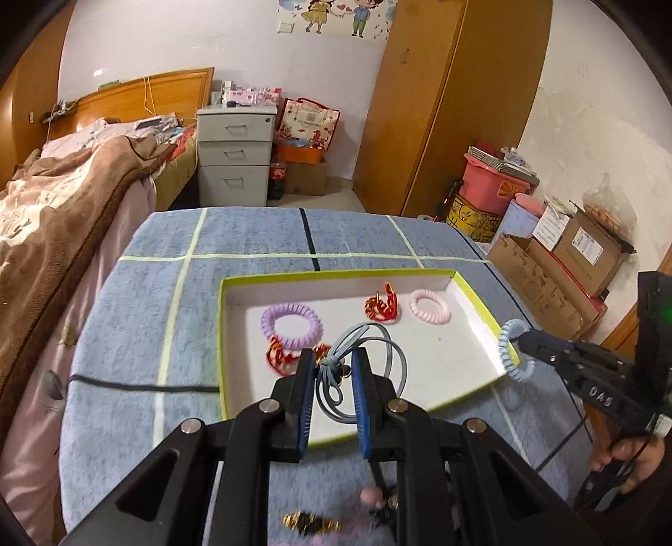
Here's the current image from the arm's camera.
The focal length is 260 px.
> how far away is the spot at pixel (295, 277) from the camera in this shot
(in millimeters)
243 mm
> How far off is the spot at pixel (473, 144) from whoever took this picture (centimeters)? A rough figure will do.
90 cm
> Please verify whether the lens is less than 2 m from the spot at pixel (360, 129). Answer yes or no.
yes
